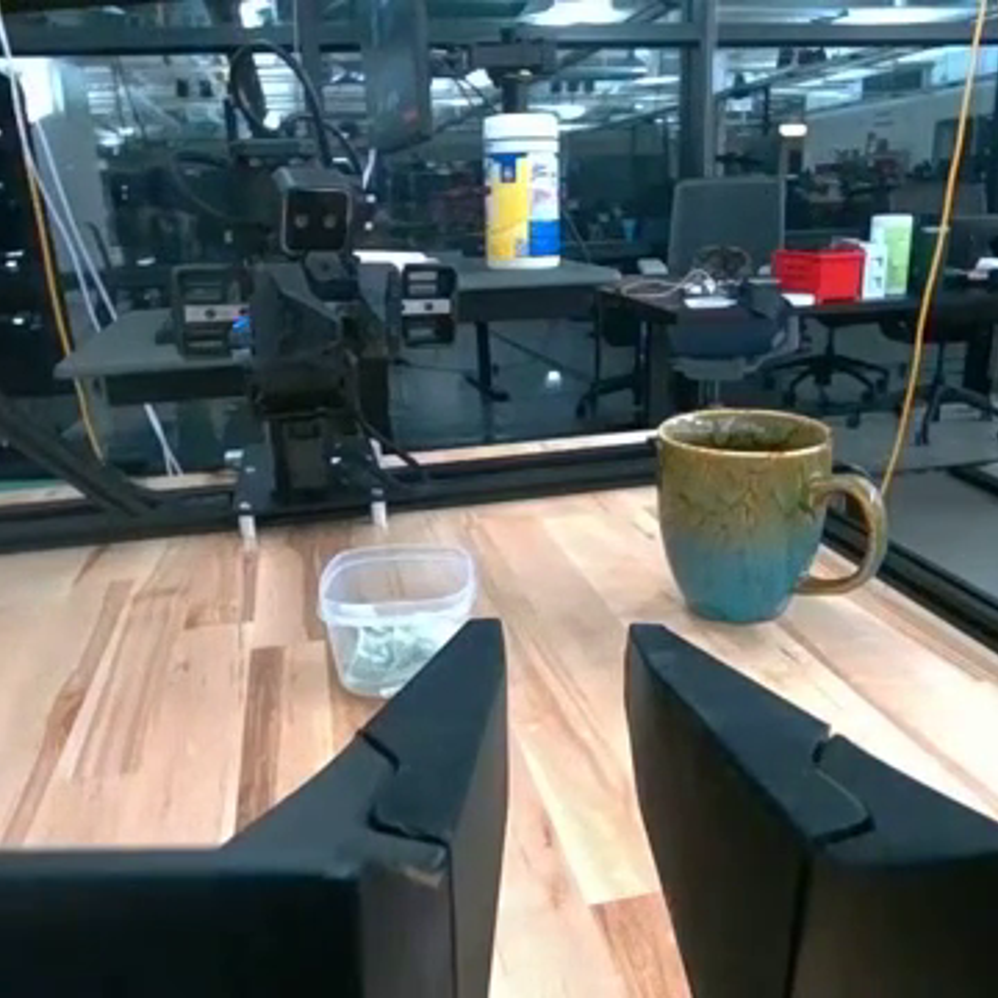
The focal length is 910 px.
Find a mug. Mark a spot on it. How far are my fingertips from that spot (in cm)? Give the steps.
Where the fingertips would meet: at (577, 656), depth ~ 10.9 cm
Mug: at (749, 483), depth ~ 49.2 cm
Ahead = object depth - fingertip depth = 49.2 - 10.9 = 38.3 cm
Right of the fingertips ~ 13.1 cm
Down from the fingertips ~ -2.9 cm
Total distance = sqrt(ahead**2 + right**2 + down**2) = sqrt(38.3**2 + 13.1**2 + (-2.9)**2) = 40.6 cm
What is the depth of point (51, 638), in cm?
55.6
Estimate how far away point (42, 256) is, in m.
3.461
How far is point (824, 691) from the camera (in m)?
0.466
